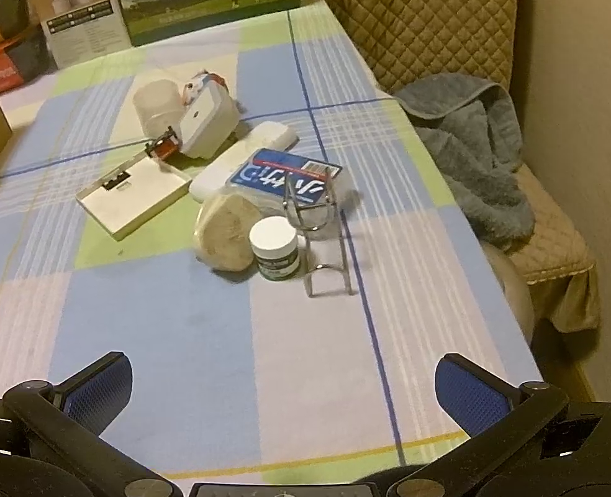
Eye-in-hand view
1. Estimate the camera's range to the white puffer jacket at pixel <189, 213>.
No white puffer jacket in view, so I can't say.
2. Is there a white jar in this image? Reply YES or NO.
YES.
3. The blue-labelled pack at pixel <277, 179> is how far from the camera?
344mm.
4. Distance of the surface at <364, 268> from the lens?
320mm.
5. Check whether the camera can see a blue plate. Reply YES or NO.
NO.
6. The grey towel at pixel <478, 145> vs the surface at <443, 302>: is the first one nearer the camera? Reply YES or NO.
NO.
